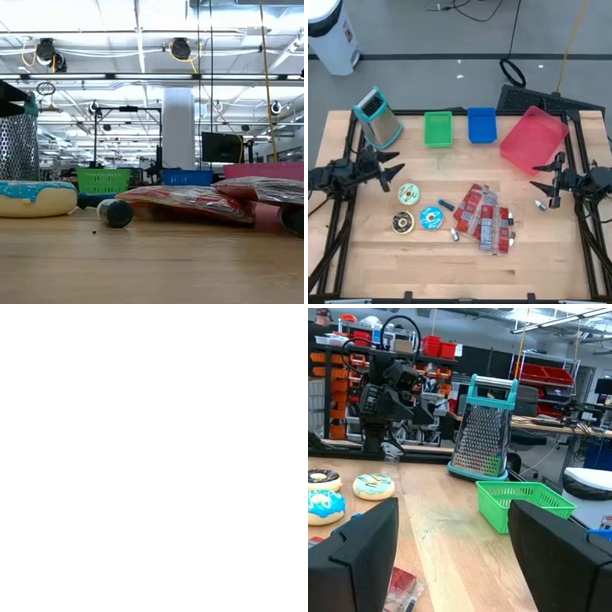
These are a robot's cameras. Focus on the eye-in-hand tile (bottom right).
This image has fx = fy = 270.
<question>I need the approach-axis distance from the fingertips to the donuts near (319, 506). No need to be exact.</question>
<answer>~0.27 metres</answer>
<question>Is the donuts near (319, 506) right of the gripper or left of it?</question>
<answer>left</answer>
